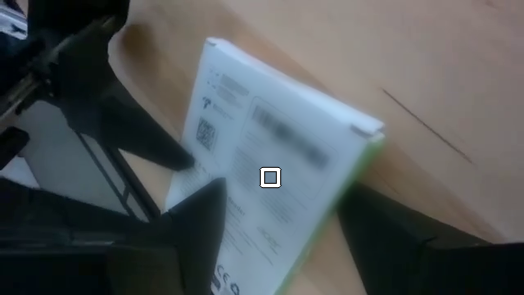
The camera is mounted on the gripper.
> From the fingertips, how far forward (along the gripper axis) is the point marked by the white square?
0.3 in
